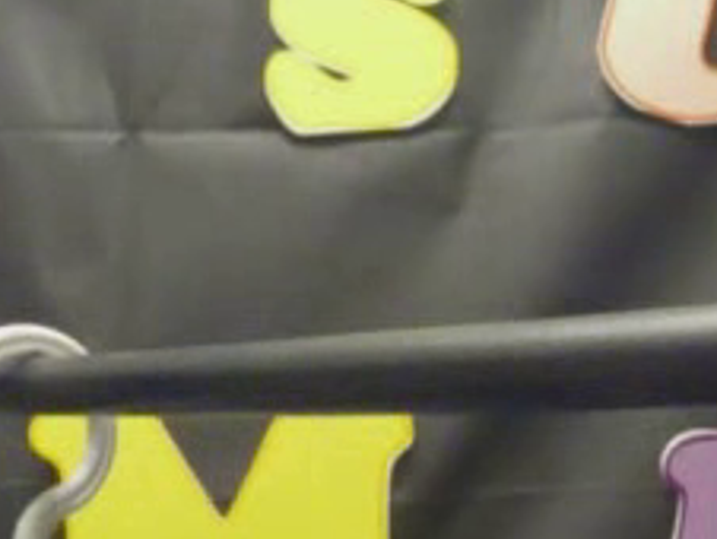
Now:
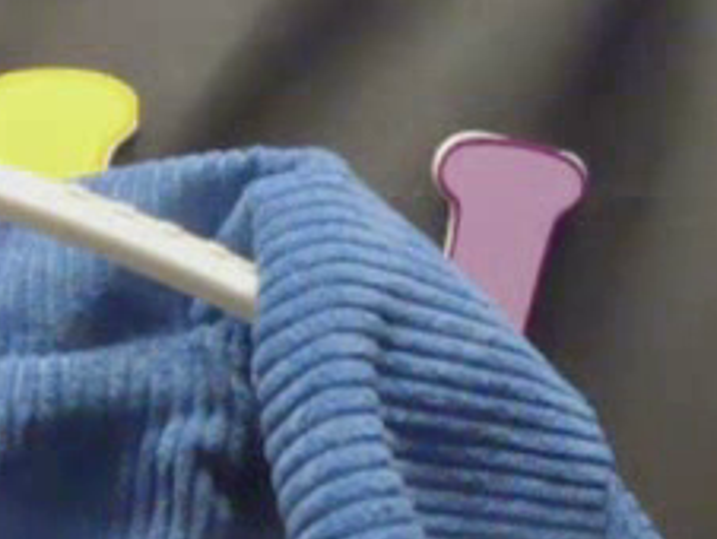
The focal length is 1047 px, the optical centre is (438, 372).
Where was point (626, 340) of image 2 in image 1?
out of view
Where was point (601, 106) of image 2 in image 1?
out of view
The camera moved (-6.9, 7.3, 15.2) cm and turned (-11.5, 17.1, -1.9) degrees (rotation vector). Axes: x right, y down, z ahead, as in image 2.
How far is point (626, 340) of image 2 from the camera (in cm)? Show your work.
Same point in image 1: out of view, so can't triangulate
Depth ≈ 77.6 cm
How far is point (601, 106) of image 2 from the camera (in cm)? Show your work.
Same point in image 1: out of view, so can't triangulate
Depth ≈ 76.6 cm
